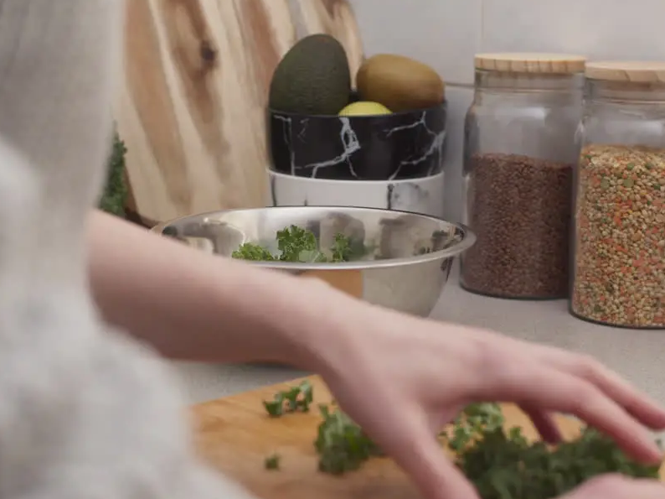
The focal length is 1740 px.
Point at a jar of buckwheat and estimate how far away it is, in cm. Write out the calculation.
Location: (521, 174)
Opposite edges: (514, 297), (529, 54)
Apparent span = √((529 − 514)² + (297 − 54)²) = 243 px
Actual span ≈ 18.4 cm
Distance = focal length × actual span ÷ apparent span = 1740 × 18.4 ÷ 243 = 131.8 cm
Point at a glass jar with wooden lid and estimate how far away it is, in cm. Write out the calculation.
Location: (641, 194)
Opposite edges: (632, 326), (647, 62)
Apparent span = √((647 − 632)² + (326 − 62)²) = 264 px
Actual span ≈ 18.8 cm
Distance = focal length × actual span ÷ apparent span = 1740 × 18.8 ÷ 264 = 123.9 cm
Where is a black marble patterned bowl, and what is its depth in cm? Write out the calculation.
Location: (358, 145)
Opposite edges: (268, 145), (441, 143)
Apparent span = √((441 − 268)² + (145 − 143)²) = 173 px
Actual span ≈ 13.4 cm
Distance = focal length × actual span ÷ apparent span = 1740 × 13.4 ÷ 173 = 134.8 cm
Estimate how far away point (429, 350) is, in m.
0.923
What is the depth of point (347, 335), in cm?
90.6
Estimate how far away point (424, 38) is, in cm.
145.9
